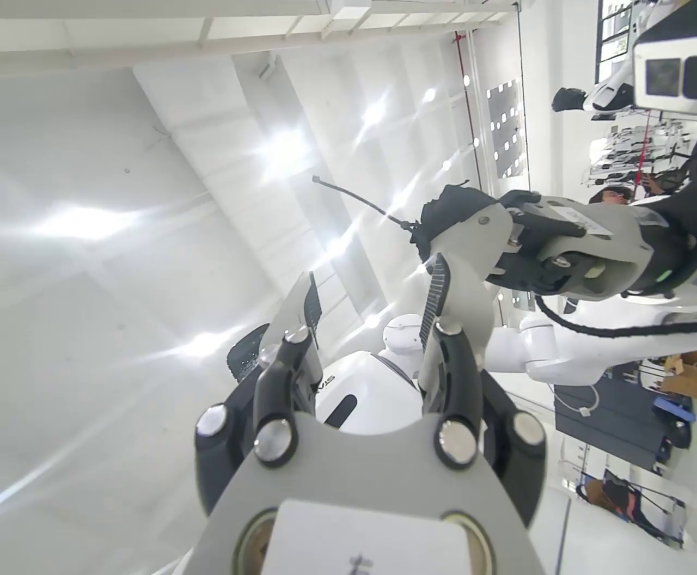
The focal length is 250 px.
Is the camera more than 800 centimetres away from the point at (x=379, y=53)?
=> No.
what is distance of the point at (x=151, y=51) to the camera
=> 185.7 centimetres.
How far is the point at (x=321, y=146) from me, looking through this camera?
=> 314.8 centimetres.
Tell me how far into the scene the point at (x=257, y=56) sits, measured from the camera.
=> 264.0 centimetres.
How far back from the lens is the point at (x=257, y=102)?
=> 279.0 centimetres.
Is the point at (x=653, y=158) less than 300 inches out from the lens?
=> Yes.
